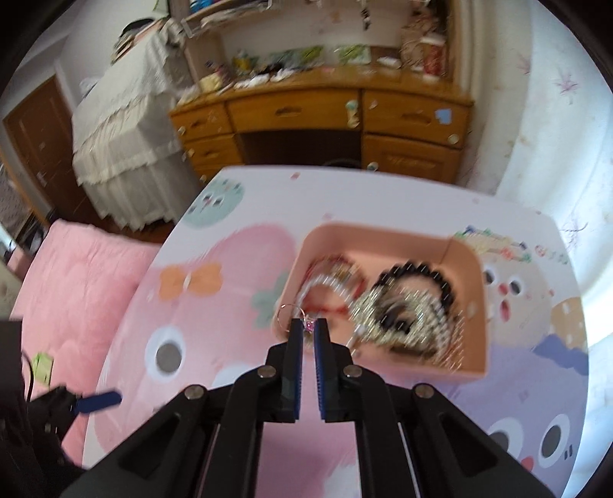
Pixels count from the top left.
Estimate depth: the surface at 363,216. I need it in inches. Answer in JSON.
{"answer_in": 12}
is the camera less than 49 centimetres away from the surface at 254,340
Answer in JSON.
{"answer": true}
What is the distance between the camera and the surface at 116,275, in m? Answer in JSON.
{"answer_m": 0.48}
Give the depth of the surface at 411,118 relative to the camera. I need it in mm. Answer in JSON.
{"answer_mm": 557}
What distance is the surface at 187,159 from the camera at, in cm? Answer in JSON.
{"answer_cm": 101}
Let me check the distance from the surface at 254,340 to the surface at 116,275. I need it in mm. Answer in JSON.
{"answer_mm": 539}
